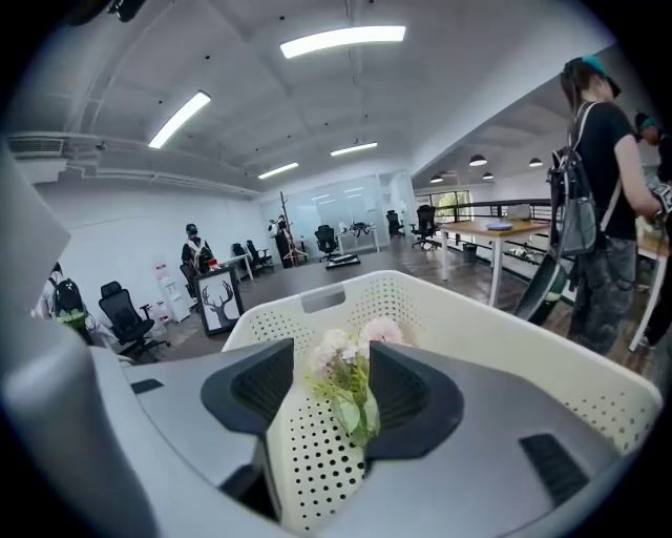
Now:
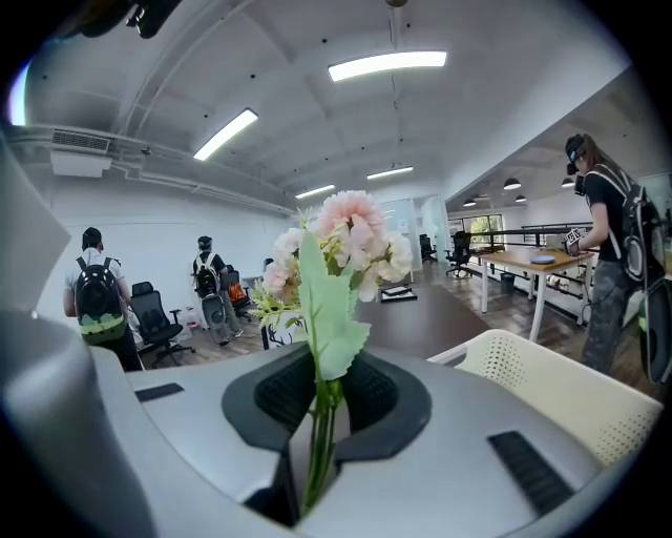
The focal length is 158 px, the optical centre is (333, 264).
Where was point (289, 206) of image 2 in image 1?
[252, 187]
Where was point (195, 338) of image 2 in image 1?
[169, 332]
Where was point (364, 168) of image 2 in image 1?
[329, 145]
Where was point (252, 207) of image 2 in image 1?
[214, 192]
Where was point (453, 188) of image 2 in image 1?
[418, 164]
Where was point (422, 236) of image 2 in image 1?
[390, 213]
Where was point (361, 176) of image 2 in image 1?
[326, 152]
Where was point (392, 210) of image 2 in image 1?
[360, 188]
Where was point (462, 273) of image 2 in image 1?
[427, 245]
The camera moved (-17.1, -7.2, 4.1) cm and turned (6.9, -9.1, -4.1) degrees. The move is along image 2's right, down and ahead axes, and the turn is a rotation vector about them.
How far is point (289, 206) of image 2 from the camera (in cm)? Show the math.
In image 1: (252, 187)
Lens distortion: too large to triangulate
Depth ~ 552.0 cm
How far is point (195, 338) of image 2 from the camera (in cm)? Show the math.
In image 1: (169, 332)
Lens distortion: too large to triangulate
Depth ~ 218.9 cm
